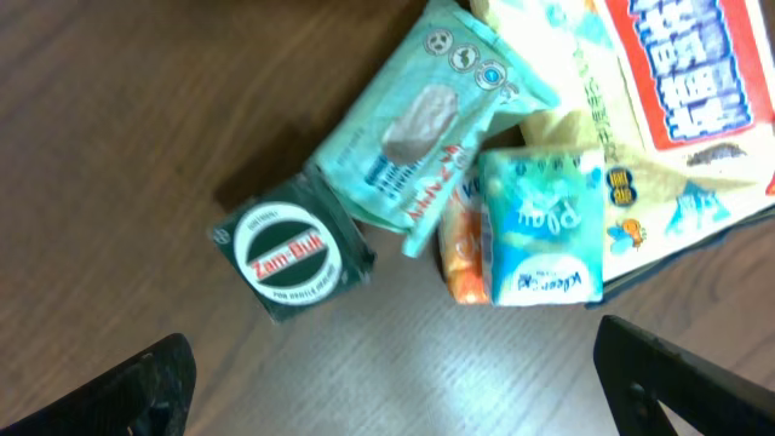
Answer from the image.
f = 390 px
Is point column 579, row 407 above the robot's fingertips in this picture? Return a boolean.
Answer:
False.
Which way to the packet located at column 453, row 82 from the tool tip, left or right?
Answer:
Easy: right.
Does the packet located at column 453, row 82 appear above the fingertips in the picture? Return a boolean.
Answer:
True.
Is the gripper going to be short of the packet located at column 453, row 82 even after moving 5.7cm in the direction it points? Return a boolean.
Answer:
true
